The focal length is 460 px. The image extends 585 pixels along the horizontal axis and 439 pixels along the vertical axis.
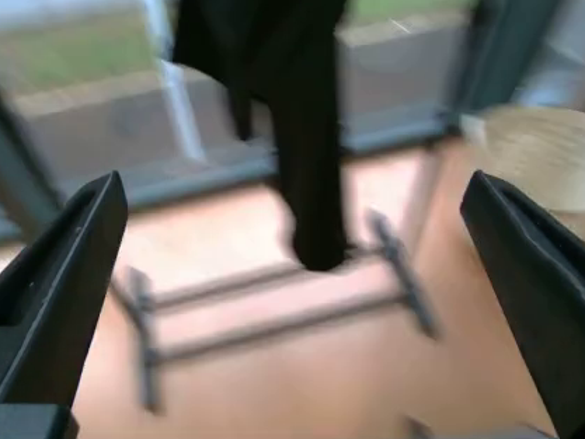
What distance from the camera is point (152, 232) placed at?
50.93 inches

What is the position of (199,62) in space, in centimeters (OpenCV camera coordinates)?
(-14.3, -24.2, 68.8)

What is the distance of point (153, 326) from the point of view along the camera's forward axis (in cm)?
116.7

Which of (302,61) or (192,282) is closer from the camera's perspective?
(302,61)

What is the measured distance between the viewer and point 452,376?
1.09 metres

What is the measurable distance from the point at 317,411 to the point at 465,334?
39.9 centimetres

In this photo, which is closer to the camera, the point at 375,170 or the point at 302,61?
the point at 302,61

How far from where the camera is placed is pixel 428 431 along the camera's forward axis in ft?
3.41

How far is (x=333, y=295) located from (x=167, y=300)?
43.3 cm

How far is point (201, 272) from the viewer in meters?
1.22

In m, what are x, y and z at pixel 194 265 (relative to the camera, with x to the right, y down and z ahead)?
(-0.268, 0.125, 1.234)

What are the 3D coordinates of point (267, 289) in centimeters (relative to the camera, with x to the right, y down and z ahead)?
(-6.7, 18.3, 119.9)

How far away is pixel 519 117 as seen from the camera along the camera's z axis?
116.5cm

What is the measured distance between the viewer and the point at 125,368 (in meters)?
1.13

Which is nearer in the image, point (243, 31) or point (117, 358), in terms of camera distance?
point (243, 31)

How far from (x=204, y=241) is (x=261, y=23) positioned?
854mm

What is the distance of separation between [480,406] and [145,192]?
3.321 feet

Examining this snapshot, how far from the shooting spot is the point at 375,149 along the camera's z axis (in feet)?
4.77

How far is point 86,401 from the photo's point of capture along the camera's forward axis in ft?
3.60

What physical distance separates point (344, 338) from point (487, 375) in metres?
0.34

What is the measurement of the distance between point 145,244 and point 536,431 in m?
1.06
